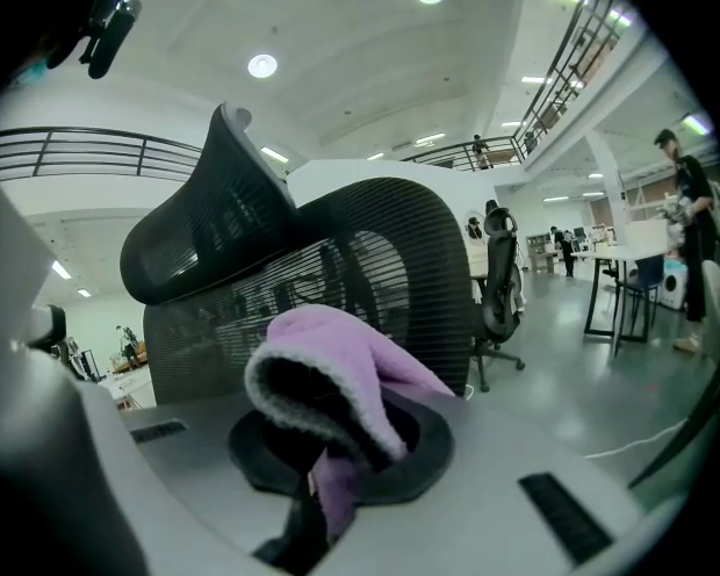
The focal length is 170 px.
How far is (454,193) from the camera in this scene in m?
2.49

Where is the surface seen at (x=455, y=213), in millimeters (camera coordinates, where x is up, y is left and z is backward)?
(1205, -1547, -2541)

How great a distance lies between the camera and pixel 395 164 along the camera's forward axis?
2681 millimetres

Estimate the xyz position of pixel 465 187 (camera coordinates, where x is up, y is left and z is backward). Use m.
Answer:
(1.633, -1.720, -2.431)

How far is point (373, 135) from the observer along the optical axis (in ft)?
17.05

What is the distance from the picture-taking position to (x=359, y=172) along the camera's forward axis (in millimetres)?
2910

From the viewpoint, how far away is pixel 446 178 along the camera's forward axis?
2.48m

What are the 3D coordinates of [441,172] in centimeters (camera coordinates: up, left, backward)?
(190.5, -136.5, -248.6)

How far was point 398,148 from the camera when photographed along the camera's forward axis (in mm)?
5853

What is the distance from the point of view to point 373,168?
2817 millimetres

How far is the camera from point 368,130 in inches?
195.01

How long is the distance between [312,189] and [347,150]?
4217 millimetres

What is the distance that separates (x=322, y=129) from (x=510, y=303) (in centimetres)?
687.3

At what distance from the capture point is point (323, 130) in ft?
15.35
